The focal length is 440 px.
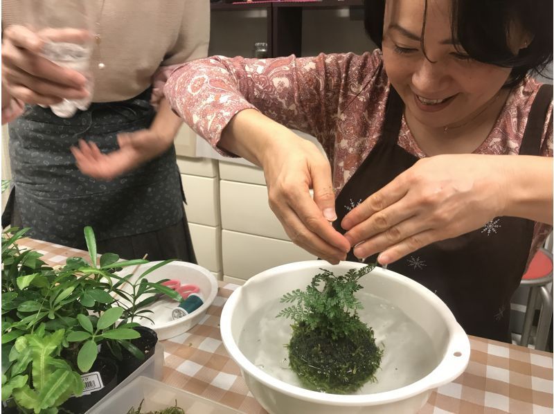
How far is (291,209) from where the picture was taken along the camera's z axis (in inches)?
23.4

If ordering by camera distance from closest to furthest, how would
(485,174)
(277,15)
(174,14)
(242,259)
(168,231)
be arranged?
(485,174) → (174,14) → (168,231) → (277,15) → (242,259)

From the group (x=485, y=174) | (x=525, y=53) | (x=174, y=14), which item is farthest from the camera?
(x=174, y=14)

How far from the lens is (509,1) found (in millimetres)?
589

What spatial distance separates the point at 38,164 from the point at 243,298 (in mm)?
740

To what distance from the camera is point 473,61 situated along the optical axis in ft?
2.15

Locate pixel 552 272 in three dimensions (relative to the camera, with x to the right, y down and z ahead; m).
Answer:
(0.75, 0.18, 1.20)

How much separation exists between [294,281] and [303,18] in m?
1.52

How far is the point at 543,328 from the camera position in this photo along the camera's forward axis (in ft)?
4.09

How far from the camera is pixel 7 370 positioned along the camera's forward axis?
45cm

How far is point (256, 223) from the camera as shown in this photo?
76.9 inches

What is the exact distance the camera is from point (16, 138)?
3.58 ft

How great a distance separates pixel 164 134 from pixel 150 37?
0.22 meters

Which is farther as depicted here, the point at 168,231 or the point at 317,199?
the point at 168,231

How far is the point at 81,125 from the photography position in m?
1.03

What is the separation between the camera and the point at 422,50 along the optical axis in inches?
26.0

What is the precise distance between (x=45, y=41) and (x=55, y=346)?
47cm

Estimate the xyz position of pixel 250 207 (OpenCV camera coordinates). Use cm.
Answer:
(-12, 0, 193)

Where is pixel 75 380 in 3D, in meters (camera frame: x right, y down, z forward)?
(-0.21, 0.18, 0.46)

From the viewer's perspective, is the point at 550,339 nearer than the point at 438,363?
No

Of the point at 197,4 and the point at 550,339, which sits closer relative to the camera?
the point at 197,4

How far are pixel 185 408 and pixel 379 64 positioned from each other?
74 centimetres

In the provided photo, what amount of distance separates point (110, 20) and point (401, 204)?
749mm
